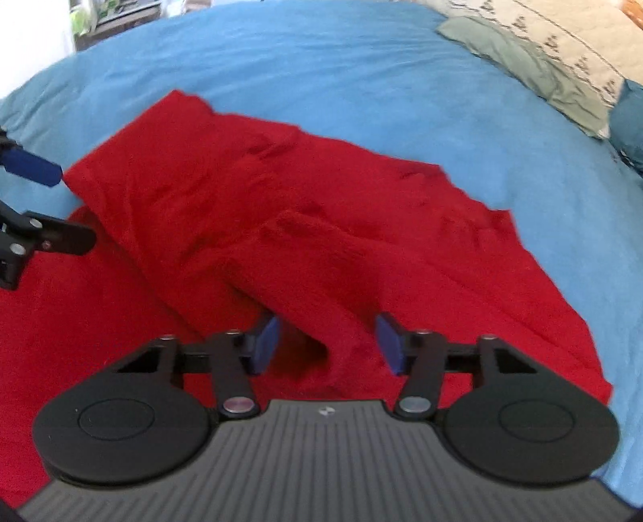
distance the point at (496, 133) and the point at (297, 231)
Answer in centimeters. Number only. -> 36.5
Depth estimate for the point at (328, 194), please. Answer in centimeters. Number only. -> 18.6
So how far away from us is the red garment at (312, 249) in this picture (centimeters)? Number only. -> 14.9
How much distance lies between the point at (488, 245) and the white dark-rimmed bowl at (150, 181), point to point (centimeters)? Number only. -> Not in the image.
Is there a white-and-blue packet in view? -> Nope.
